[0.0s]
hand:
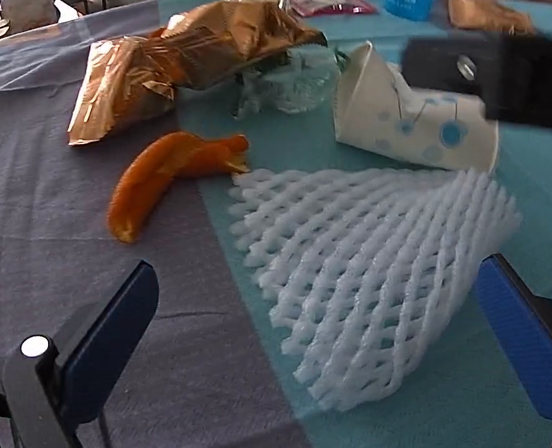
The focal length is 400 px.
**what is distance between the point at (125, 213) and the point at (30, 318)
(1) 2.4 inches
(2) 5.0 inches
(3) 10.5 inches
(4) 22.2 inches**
(1) 2.4 inches

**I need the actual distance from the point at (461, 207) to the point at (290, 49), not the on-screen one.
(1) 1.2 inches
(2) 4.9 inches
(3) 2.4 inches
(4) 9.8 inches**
(2) 4.9 inches

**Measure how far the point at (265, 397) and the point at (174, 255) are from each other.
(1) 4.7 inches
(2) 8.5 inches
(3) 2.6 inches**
(3) 2.6 inches

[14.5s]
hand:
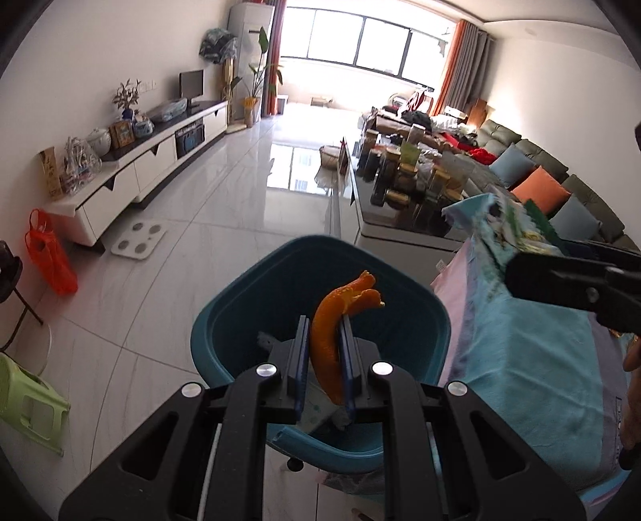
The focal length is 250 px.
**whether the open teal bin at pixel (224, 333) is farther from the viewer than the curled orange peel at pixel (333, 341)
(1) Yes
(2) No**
(1) Yes

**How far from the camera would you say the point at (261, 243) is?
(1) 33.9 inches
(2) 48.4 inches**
(2) 48.4 inches

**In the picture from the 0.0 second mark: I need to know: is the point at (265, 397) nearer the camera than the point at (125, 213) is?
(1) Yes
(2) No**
(1) Yes

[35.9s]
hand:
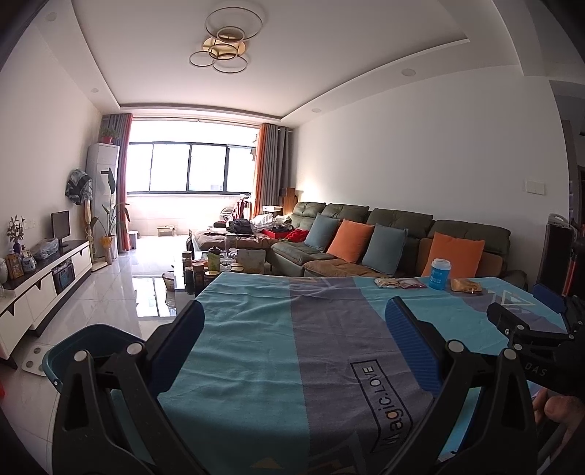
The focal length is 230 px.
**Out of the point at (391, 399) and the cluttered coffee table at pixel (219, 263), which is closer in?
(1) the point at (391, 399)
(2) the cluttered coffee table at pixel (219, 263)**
(1) the point at (391, 399)

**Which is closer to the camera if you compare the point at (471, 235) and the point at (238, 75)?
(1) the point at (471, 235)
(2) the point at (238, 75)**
(1) the point at (471, 235)

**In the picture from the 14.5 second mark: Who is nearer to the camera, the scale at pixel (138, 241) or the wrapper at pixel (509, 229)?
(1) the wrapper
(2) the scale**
(1) the wrapper

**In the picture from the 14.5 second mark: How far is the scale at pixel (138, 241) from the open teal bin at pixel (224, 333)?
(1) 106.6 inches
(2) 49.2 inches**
(2) 49.2 inches

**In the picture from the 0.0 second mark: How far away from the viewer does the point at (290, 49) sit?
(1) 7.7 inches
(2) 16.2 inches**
(1) 7.7 inches

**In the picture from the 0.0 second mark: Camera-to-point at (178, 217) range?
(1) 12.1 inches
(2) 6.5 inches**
(2) 6.5 inches

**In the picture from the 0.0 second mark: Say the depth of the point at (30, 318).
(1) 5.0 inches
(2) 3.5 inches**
(1) 5.0 inches

